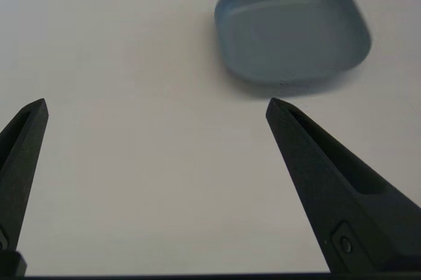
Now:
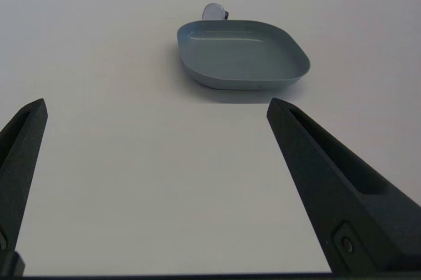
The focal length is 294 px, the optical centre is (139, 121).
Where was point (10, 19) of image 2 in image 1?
[37, 0]
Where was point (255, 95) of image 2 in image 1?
[303, 86]
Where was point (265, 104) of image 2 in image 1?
[314, 99]
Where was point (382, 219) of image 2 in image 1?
on the gripper
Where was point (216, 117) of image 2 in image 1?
[259, 121]
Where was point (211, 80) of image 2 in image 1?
[254, 80]
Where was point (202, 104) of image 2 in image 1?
[245, 105]
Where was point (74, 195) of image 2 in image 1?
[134, 219]
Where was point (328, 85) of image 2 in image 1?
[393, 62]
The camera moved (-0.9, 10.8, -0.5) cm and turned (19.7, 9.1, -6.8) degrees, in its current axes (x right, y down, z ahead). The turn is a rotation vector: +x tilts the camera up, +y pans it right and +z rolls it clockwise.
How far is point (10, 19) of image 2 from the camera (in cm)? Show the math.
Match in image 1: (37, 0)
Lens distortion: small
Corrected for the turn = (37, 0) rotated by (-19.7, -9.1, 6.8) degrees = (2, 90)
Parallax in y = 90 - 19 = 71 px
Pixels from centre = 90 - 121 = -31 px
Depth = (focal length × move down - pixels from centre × move ahead) / parallax = (294 × 10.8 - (-31) × (-0.5)) / 71 = (3175.2 - 15.5) / 71 = 3159.7 / 71 = 44.5 cm
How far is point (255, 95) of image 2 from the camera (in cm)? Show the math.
Match in image 1: (303, 86)
Lens distortion: small
Corrected for the turn = (303, 86) rotated by (-19.7, -9.1, 6.8) degrees = (247, 204)
Parallax in y = 204 - 95 = 109 px
Pixels from centre = 204 - 121 = 83 px
Depth = (focal length × move down - pixels from centre × move ahead) / parallax = (294 × 10.8 - 83 × (-0.5)) / 109 = (3175.2 - (-41.5)) / 109 = 3216.7 / 109 = 29.5 cm
